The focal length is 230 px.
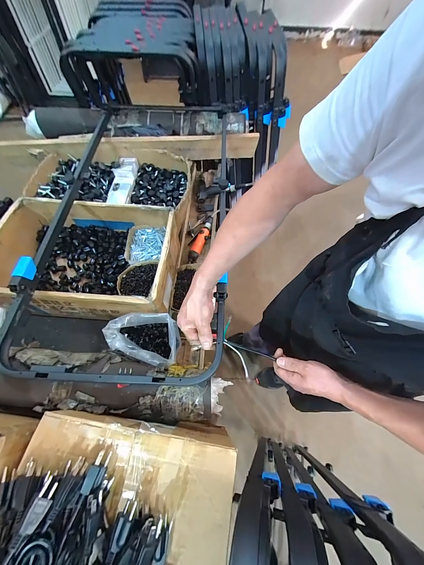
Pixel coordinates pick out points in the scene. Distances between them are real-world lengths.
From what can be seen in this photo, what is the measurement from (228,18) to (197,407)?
175.8cm

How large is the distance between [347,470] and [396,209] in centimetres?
140.4

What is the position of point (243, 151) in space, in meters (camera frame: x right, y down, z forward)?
(0.145, -0.603, 1.047)

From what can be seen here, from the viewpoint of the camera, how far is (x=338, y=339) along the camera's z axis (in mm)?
444

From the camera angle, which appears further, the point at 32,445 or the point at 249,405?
the point at 249,405

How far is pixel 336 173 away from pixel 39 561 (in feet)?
2.023

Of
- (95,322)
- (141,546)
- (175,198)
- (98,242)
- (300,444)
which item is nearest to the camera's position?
(141,546)

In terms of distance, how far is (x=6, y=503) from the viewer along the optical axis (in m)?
0.326

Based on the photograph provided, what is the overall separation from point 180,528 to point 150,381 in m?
0.216

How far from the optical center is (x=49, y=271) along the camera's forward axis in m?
0.807

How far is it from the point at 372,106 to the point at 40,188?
1092 millimetres

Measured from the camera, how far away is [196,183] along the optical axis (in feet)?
3.682

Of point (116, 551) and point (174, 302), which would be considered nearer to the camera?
point (116, 551)

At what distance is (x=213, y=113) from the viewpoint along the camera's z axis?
98.2 centimetres

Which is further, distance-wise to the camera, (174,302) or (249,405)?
(249,405)

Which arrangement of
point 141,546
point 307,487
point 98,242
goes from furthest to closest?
point 98,242 > point 307,487 > point 141,546

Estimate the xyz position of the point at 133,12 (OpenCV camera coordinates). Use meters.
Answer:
(-0.398, -1.367, 1.153)

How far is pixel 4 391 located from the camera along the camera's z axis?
47.2 centimetres

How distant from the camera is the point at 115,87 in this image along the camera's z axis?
1295 mm

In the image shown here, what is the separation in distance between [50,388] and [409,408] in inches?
26.61

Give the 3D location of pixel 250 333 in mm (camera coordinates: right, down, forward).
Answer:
(214, 288, 1274)

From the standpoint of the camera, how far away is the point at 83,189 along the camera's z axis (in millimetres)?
975

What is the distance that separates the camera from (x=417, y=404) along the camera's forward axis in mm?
389
